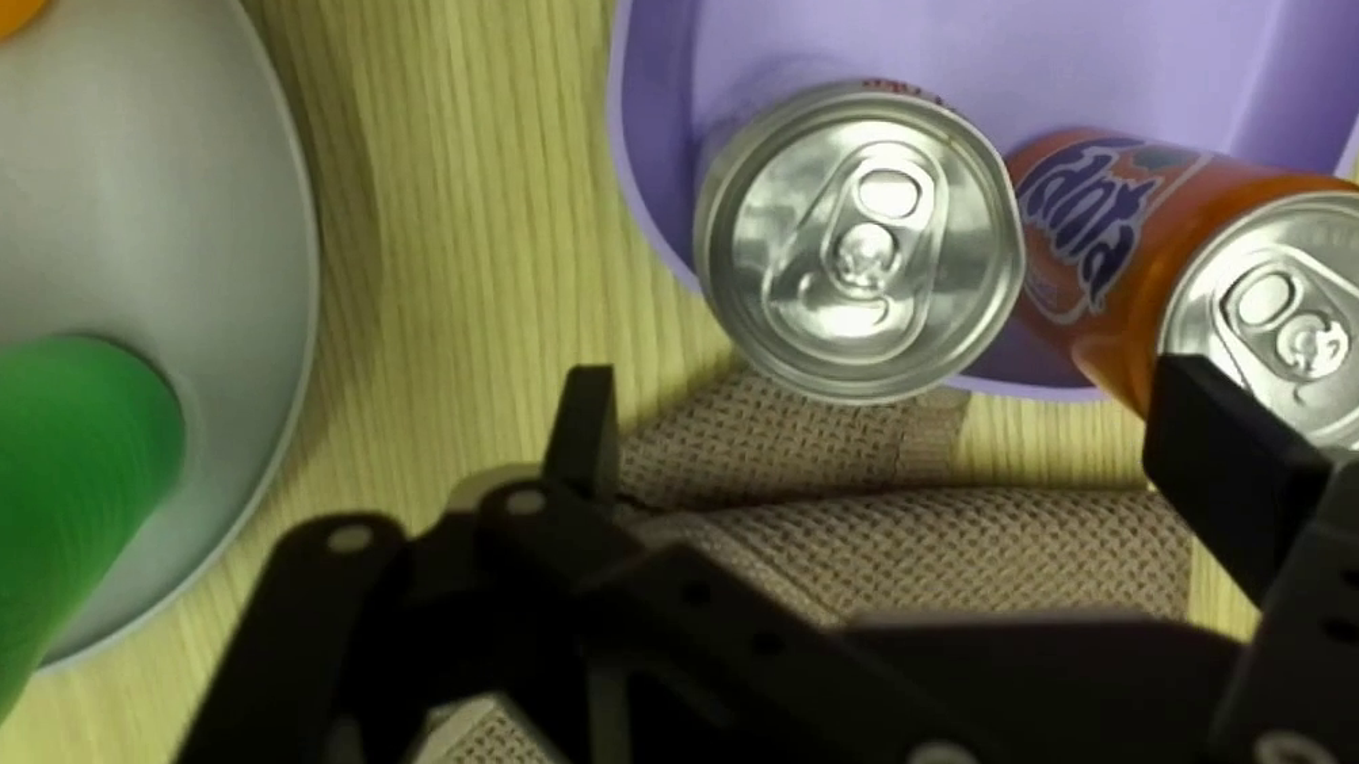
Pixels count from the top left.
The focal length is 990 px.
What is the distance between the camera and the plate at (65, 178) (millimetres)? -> 263 millimetres
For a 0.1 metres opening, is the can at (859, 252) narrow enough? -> yes
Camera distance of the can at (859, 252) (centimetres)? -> 17.4 centimetres
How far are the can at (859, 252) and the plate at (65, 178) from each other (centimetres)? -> 21.6 centimetres
